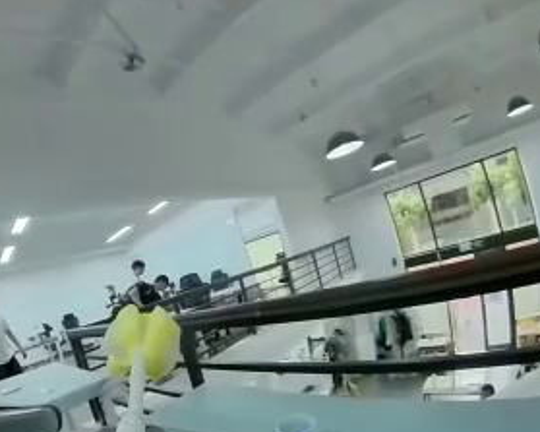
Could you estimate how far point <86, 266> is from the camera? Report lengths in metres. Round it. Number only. 4.7
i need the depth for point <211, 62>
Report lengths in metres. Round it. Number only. 3.6
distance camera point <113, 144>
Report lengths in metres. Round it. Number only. 2.9
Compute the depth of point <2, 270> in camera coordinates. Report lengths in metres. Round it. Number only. 3.6
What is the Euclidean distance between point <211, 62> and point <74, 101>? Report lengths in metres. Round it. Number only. 1.7
